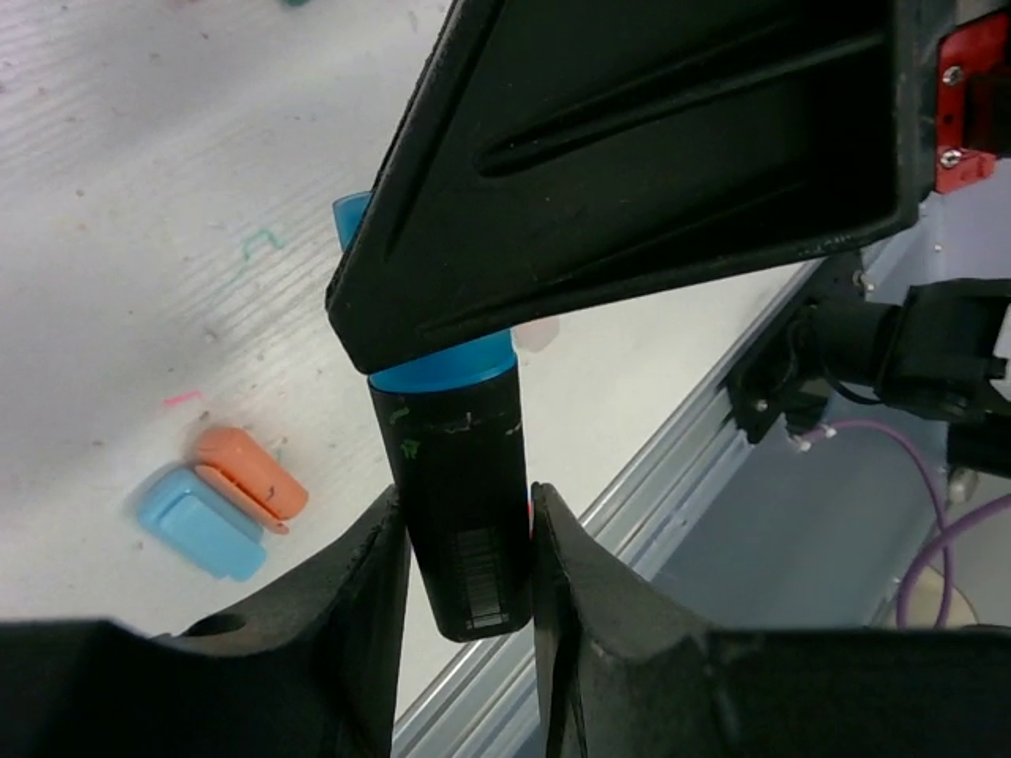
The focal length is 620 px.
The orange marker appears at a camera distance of 21 cm.
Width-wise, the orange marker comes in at 2 cm.
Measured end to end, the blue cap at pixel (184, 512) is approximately 5 cm.
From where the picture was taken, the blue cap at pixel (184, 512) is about 21 cm away.
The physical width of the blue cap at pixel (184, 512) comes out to 2 cm.
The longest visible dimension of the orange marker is 4 cm.
